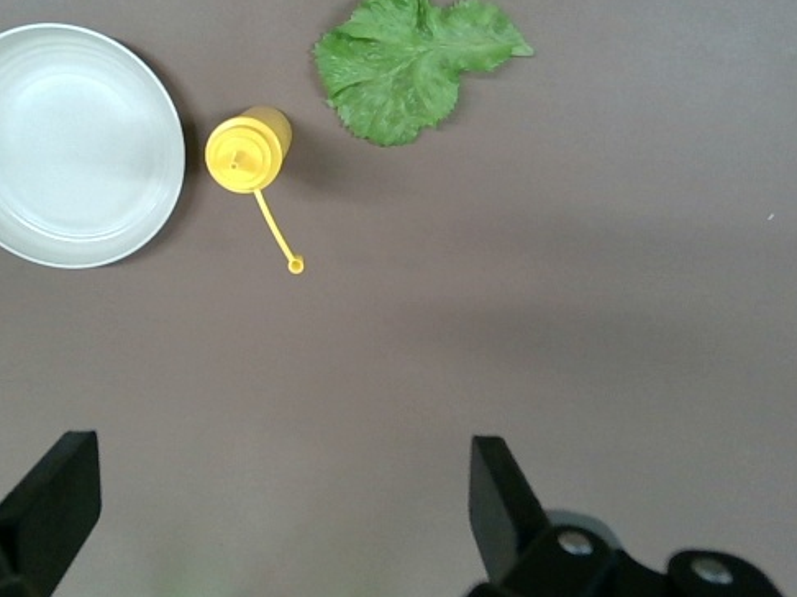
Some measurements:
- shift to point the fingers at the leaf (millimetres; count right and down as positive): 61, -142
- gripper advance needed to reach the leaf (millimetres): 362
